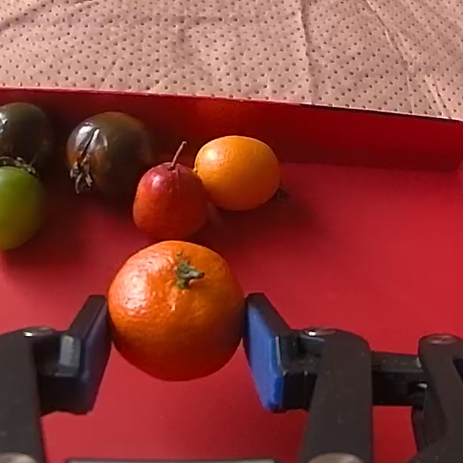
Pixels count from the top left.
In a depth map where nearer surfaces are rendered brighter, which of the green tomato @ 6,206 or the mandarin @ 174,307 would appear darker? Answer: The green tomato.
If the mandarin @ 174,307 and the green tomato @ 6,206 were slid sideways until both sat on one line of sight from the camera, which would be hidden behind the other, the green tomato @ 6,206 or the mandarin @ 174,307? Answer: The green tomato.
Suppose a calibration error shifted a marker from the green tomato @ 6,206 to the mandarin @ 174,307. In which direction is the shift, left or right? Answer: Right.
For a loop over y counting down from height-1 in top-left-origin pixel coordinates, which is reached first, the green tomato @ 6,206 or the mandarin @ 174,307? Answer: The mandarin.
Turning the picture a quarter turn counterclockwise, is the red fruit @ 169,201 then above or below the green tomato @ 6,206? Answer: Above.
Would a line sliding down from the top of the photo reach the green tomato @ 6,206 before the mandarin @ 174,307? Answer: Yes.
